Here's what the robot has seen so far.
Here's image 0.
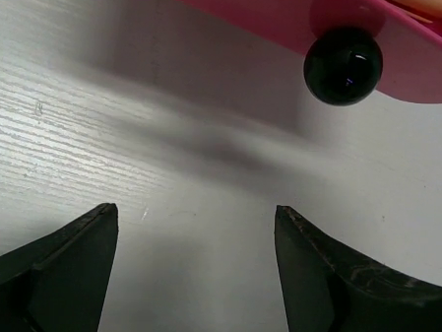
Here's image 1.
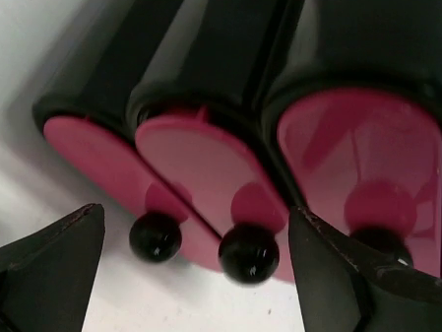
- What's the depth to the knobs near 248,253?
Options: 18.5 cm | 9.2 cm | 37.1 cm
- 18.5 cm
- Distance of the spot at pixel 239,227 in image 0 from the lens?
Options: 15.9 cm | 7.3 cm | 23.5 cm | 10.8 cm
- 23.5 cm
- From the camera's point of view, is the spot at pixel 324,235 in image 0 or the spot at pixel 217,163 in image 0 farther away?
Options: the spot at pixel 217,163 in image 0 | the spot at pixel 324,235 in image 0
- the spot at pixel 217,163 in image 0
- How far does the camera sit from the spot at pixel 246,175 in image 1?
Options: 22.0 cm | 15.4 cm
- 15.4 cm
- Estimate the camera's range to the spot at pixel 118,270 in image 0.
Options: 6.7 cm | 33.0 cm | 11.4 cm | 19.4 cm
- 19.4 cm
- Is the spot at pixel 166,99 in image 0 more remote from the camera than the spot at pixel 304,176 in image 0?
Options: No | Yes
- No
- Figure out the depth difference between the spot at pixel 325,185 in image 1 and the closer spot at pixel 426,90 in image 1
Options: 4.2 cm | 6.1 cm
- 4.2 cm
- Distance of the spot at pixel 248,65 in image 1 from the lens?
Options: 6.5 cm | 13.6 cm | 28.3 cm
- 13.6 cm
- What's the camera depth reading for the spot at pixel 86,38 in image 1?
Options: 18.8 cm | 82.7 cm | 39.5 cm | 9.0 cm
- 18.8 cm
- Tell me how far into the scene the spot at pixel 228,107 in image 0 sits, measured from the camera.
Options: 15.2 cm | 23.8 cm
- 23.8 cm
